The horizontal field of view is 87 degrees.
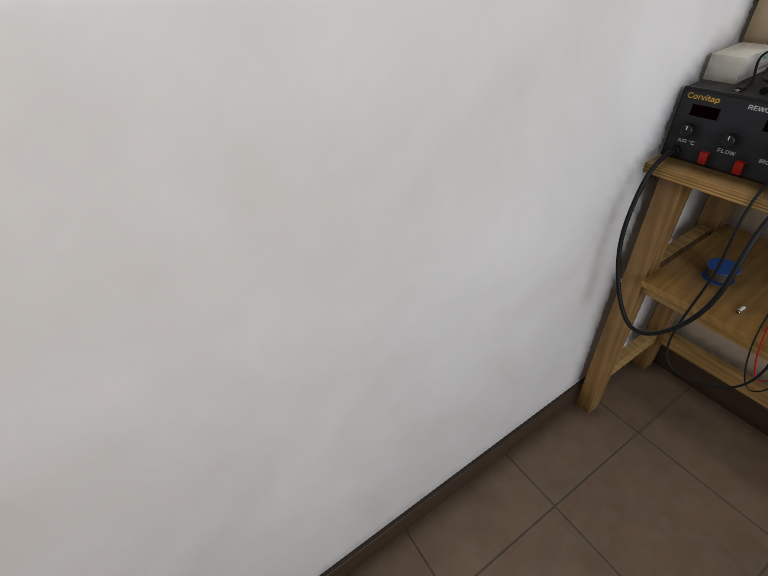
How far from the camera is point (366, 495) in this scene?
79.3cm

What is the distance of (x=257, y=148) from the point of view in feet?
1.105

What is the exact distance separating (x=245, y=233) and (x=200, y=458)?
29.7cm

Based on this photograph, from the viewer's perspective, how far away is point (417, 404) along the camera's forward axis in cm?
71.4

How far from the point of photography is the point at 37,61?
0.792ft

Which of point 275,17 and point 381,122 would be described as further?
point 381,122

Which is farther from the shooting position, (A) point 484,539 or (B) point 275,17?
(A) point 484,539

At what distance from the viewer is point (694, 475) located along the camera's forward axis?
1.016 metres

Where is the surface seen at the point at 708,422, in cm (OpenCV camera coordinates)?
(88.7, 36.7, 111.3)

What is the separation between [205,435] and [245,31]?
16.30 inches

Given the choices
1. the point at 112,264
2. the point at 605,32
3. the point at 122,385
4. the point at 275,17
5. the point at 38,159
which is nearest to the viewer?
the point at 38,159

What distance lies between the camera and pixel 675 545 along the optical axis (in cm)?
91.1

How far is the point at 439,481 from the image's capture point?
971 millimetres

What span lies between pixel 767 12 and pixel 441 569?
1187 millimetres

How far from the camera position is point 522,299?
724 millimetres

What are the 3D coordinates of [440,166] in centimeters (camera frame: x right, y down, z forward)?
(6.3, -13.6, 45.6)

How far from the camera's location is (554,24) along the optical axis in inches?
17.31

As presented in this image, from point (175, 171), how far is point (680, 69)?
28.48 inches

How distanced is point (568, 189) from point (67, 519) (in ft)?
2.476

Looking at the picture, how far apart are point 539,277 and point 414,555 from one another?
0.711m

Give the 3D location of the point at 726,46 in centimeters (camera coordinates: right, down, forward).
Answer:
(55.1, -38.9, 65.6)

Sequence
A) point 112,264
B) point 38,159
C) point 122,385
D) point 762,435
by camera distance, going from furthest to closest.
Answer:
point 762,435
point 122,385
point 112,264
point 38,159
